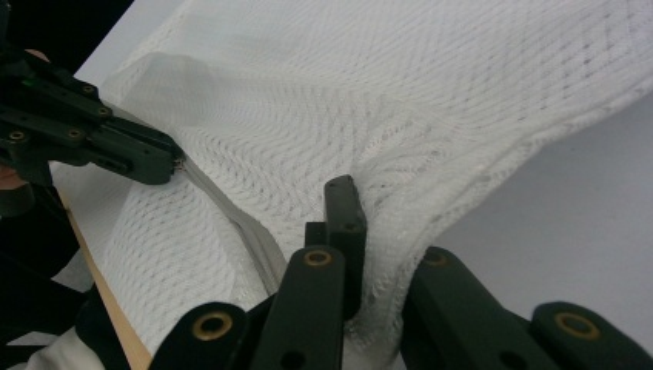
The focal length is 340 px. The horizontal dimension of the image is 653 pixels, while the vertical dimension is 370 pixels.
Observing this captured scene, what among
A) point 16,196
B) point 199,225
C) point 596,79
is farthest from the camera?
point 16,196

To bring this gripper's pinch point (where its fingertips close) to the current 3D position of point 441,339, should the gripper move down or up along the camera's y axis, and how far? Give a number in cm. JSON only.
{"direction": "down", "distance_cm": 1.8}

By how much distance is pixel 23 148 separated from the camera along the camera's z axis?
161mm

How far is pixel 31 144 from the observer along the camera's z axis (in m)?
0.165

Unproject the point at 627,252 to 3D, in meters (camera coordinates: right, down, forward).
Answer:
(0.096, 0.022, 0.106)

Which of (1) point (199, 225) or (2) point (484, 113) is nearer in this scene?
(2) point (484, 113)

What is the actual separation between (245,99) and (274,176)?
0.073 meters

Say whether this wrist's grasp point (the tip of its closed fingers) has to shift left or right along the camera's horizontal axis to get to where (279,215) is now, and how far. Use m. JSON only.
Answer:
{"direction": "left", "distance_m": 0.030}

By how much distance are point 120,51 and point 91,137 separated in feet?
0.805

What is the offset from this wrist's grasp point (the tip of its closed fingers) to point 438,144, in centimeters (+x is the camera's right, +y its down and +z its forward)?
(2.9, -2.0, 0.1)

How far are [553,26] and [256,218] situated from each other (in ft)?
0.480

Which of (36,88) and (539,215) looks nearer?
(539,215)

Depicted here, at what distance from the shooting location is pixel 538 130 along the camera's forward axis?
9.4 centimetres

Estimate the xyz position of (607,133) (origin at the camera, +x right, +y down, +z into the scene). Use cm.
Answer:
(9.9, -1.8, 11.6)

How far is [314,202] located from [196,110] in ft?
0.476

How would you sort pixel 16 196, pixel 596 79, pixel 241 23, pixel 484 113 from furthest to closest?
pixel 241 23 → pixel 16 196 → pixel 484 113 → pixel 596 79

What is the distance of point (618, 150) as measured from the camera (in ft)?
0.383

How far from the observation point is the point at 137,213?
215 mm

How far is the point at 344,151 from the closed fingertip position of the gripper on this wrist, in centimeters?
4.5

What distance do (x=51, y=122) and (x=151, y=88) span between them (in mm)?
129

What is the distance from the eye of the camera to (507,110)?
4.43 inches

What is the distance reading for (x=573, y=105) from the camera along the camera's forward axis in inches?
3.81

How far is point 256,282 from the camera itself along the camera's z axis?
0.477 feet

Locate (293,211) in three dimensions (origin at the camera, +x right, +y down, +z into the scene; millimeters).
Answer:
(-14, 12, 149)

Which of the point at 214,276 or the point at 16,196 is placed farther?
the point at 16,196

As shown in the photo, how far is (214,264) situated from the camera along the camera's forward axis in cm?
16.3
